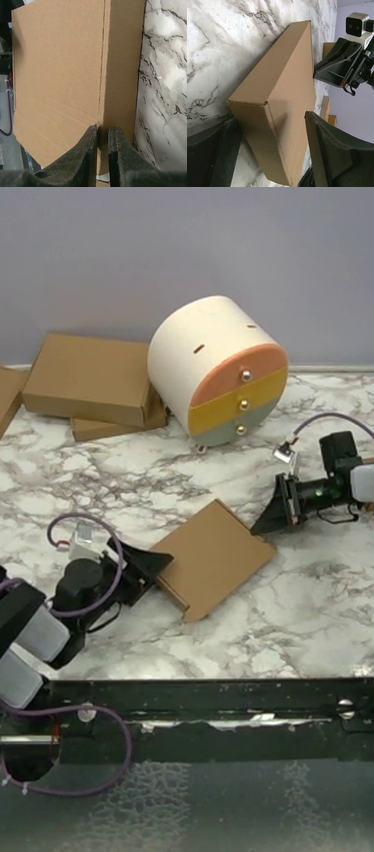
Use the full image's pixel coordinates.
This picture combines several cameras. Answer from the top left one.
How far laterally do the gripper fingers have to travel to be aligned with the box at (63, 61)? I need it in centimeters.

Left by 3.4 cm

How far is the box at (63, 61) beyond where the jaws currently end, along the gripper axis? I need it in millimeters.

About 60 mm

